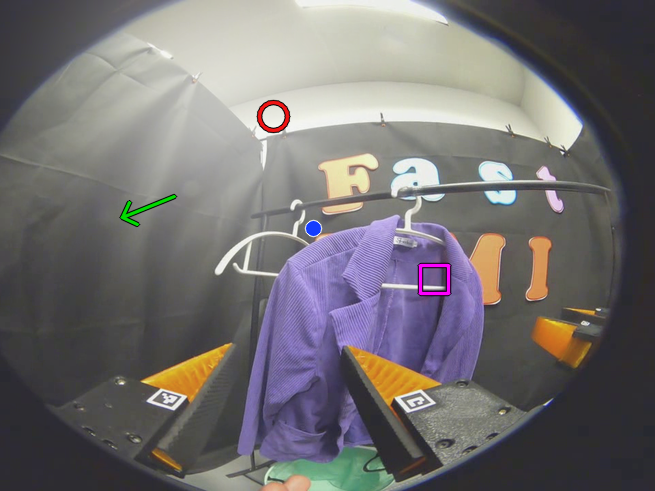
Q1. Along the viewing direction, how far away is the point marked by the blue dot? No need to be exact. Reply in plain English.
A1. Its depth is about 799 millimetres.

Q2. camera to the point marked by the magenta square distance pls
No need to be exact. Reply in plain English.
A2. Its depth is about 315 millimetres.

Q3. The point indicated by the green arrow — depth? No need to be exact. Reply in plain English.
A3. Approximately 306 millimetres.

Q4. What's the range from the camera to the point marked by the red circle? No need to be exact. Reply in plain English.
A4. Its depth is about 1227 millimetres.

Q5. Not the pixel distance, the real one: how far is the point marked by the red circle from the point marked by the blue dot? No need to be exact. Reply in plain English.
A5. Around 1070 millimetres, point to point.

